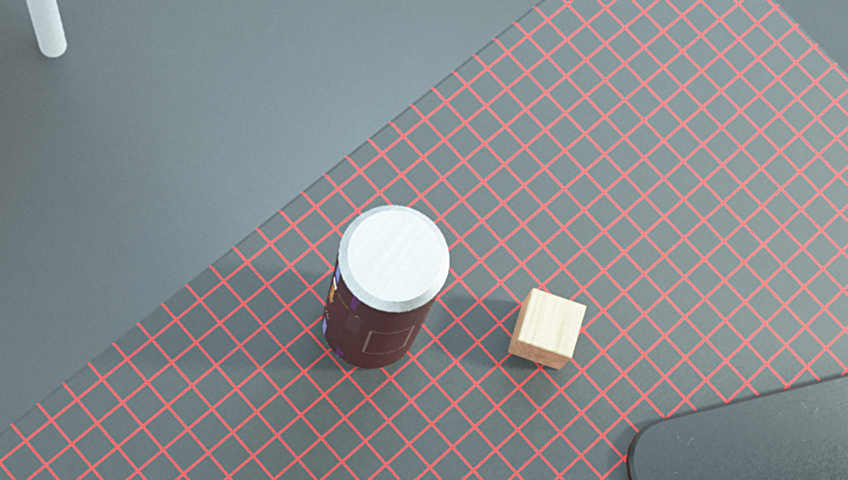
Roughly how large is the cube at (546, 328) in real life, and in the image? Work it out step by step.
Actual span ~ 3.9 cm
Edge pixels: (536, 361), (557, 297)
Span in pixels = sqrt((557 - 536)**2 + (361 - 297)**2) = 67 px
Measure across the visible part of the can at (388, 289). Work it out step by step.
Actual span ~ 5.3 cm
Edge pixels: (335, 263), (429, 310)
Span in pixels = sqrt((429 - 335)**2 + (310 - 263)**2) = 105 px
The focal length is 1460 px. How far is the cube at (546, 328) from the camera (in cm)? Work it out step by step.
Depth = focal length * actual span / span in pixels = 1460 * 3.9 / 67 = 85.0 cm
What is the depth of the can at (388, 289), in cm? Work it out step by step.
Depth = focal length * actual span / span in pixels = 1460 * 5.3 / 105 = 73.7 cm
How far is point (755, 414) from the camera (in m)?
0.824
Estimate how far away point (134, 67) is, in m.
1.582
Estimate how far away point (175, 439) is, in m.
0.789
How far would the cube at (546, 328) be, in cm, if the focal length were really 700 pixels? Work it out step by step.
Depth = focal length * actual span / span in pixels = 700 * 3.9 / 67 = 40.7 cm
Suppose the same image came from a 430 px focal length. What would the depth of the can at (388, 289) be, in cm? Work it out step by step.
Depth = focal length * actual span / span in pixels = 430 * 5.3 / 105 = 21.7 cm
